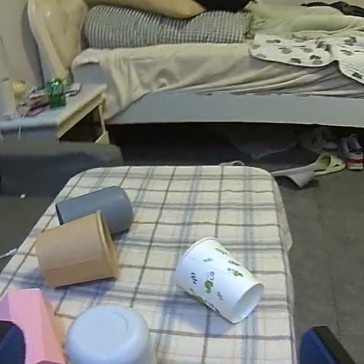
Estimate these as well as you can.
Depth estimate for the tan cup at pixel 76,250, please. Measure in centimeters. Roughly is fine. 44
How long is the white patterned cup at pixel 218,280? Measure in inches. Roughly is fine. 4
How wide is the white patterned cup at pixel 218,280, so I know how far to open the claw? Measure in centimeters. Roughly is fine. 6
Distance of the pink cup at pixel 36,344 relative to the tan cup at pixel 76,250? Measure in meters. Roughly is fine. 0.13
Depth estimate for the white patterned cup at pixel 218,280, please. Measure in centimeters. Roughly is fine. 39
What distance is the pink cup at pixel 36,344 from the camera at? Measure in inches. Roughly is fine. 13
